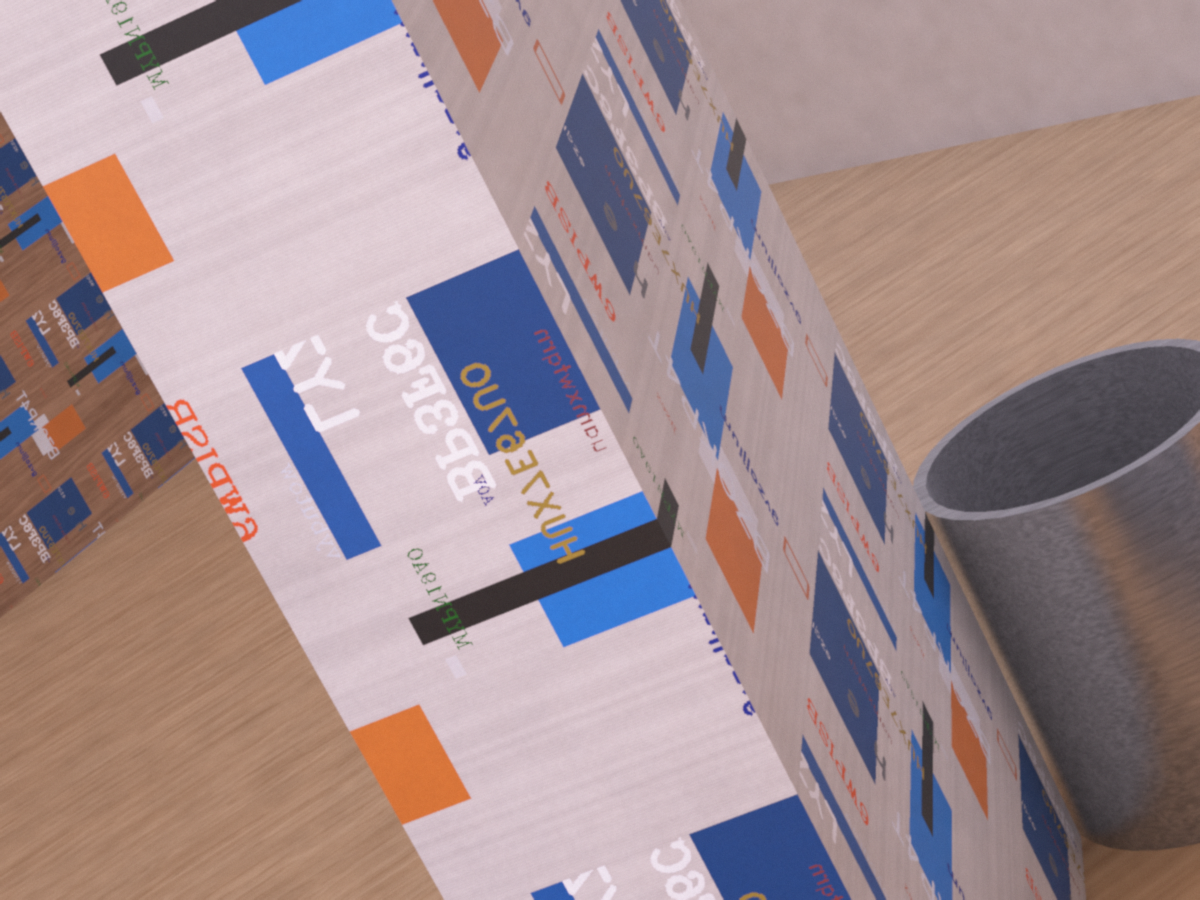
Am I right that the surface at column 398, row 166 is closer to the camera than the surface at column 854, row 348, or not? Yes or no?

Yes

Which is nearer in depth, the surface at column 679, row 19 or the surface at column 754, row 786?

The surface at column 754, row 786, it seems.

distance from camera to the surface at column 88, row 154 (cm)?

Somewhere near 43.1 cm.

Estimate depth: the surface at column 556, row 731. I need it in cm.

Looks like 45.9 cm.

